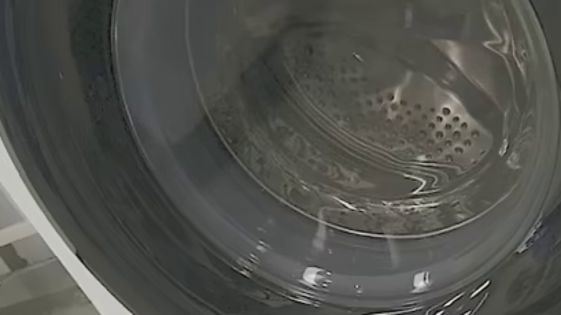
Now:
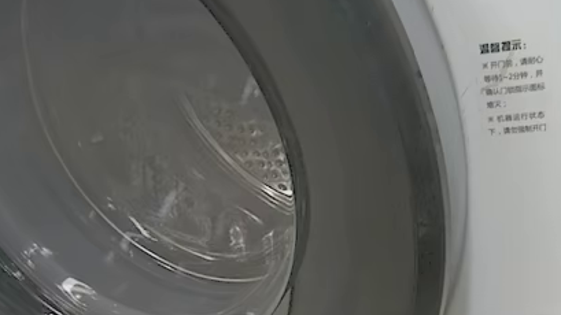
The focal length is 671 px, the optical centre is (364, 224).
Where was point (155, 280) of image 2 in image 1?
[370, 240]
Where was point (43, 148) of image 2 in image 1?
[240, 130]
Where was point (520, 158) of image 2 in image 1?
out of view
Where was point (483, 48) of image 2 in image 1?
out of view
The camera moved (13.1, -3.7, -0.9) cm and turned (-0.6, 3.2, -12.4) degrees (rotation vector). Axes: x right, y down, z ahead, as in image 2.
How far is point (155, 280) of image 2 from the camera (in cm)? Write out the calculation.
Match in image 1: (370, 240)
Lens distortion: small
Without the rotation = (370, 240) rotated by (0.6, -3.2, 12.4) degrees = (330, 230)
Disparity in x = 330 − 155 = 175 px
Pixels from centre = 330 − 364 = -34 px
Depth = (focal length × move right − pixels from centre × move ahead) / disparity = (671 × 13.1 − (-34) × (-0.9)) / 175 = (8790.1 − 30.6) / 175 = 8759.5 / 175 = 50.1 cm
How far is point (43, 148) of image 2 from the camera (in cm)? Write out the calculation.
Match in image 1: (240, 130)
Lens distortion: small
Without the rotation = (240, 130) rotated by (0.6, -3.2, 12.4) degrees = (225, 93)
Disparity in x = 225 − 43 = 182 px
Pixels from centre = 225 − 364 = -139 px
Depth = (focal length × move right − pixels from centre × move ahead) / disparity = (671 × 13.1 − (-139) × (-0.9)) / 182 = (8790.1 − 125.1) / 182 = 8665 / 182 = 47.6 cm
